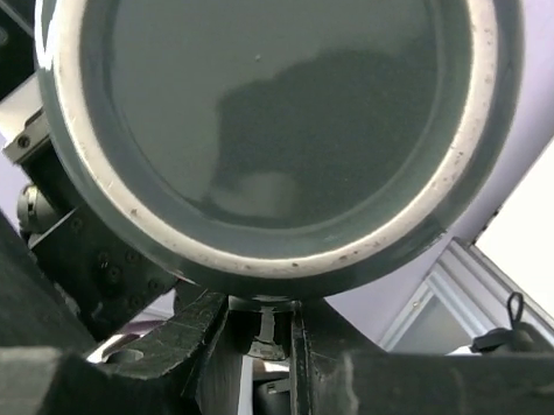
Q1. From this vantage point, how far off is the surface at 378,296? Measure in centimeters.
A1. 80.7

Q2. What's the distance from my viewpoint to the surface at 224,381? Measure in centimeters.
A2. 9.0

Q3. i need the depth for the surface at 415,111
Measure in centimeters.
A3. 8.9

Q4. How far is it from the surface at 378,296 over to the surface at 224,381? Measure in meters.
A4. 0.753

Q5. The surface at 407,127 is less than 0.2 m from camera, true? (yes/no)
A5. yes

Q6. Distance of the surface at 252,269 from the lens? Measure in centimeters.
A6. 8.9

